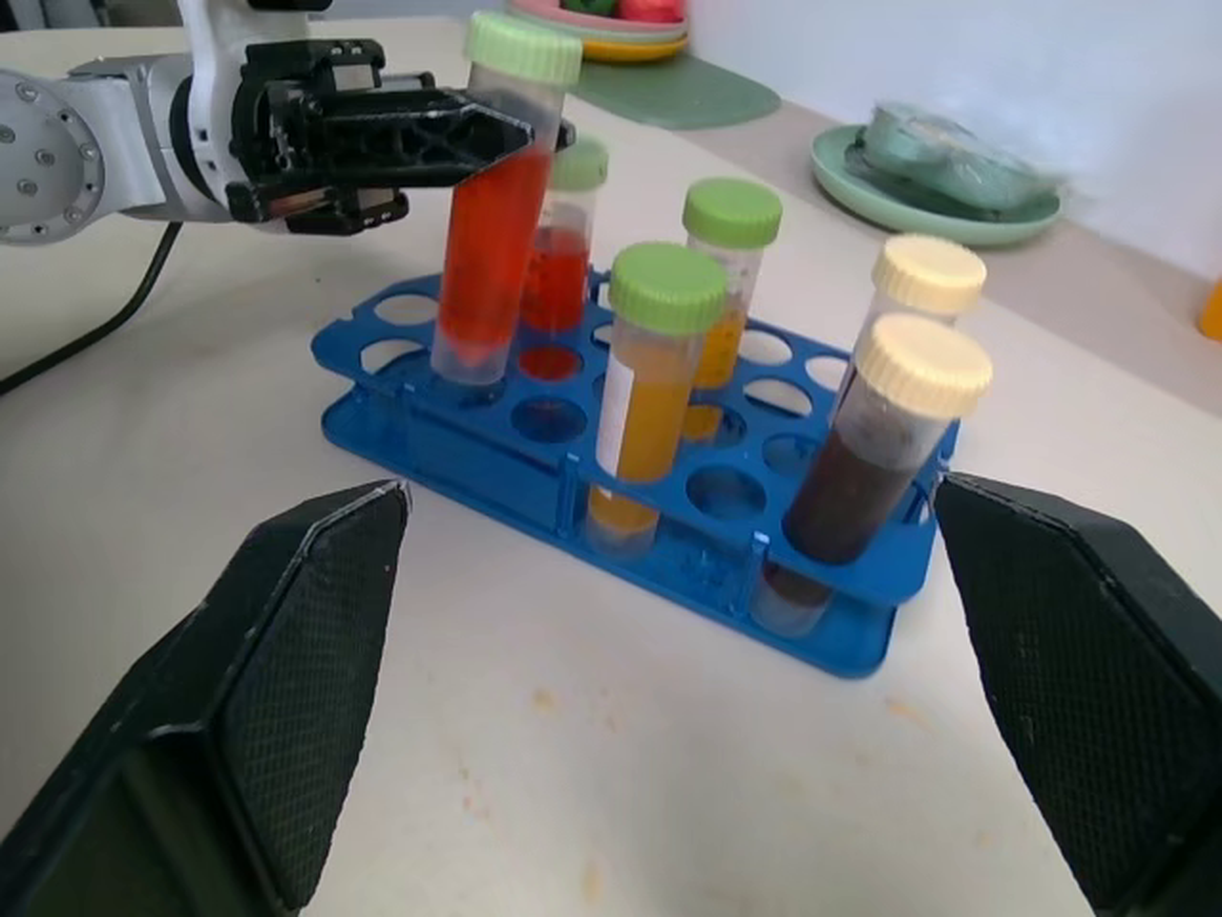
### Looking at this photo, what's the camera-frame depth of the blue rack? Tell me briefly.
The blue rack is at a depth of 275 mm.

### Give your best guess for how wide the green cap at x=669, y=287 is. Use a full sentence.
The width across the green cap at x=669, y=287 works out to 33 mm.

